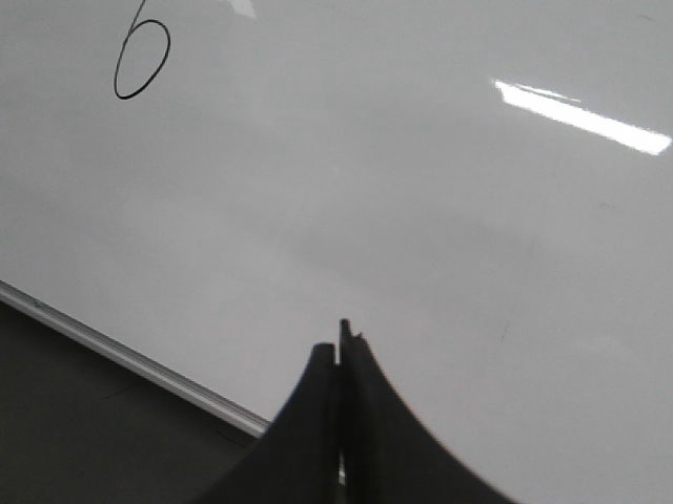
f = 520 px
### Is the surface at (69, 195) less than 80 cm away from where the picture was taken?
Yes.

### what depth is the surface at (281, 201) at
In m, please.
0.368 m.

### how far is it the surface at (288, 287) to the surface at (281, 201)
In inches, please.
2.5 in.

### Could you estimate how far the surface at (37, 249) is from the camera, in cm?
44.7 cm.

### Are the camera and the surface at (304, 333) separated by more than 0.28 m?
Yes.

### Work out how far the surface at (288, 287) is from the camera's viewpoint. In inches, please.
14.9 in.

